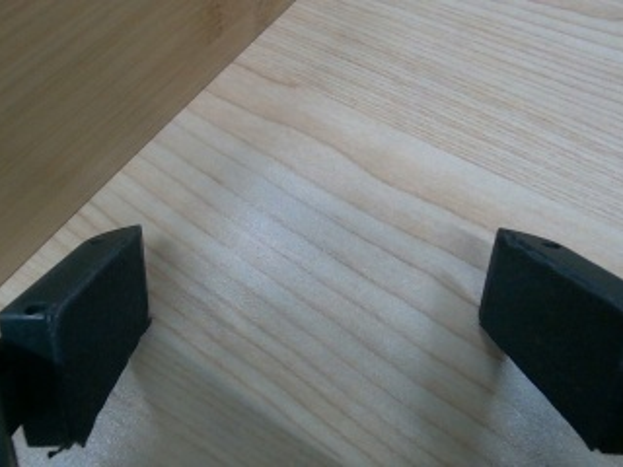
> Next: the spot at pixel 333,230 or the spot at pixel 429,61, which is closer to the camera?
spot at pixel 333,230
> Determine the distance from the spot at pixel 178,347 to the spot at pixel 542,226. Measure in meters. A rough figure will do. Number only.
0.10
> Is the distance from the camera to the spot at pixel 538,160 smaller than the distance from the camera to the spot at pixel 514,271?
no
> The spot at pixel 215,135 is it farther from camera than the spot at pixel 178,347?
yes
